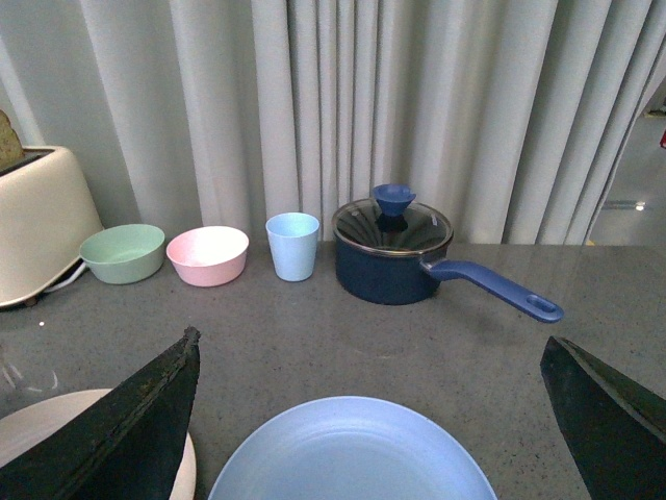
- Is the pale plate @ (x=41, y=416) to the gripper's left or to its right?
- Going by the photo, left.
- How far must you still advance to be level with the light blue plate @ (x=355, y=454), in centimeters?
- 15 cm or so.
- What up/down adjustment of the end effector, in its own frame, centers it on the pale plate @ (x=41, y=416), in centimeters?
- Go 25 cm down.
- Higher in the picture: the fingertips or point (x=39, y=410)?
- The fingertips are higher in the picture.
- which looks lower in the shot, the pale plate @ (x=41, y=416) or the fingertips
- In the shot, the pale plate @ (x=41, y=416) appears lower than the fingertips.
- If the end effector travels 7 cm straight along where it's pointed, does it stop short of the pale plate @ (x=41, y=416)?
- yes
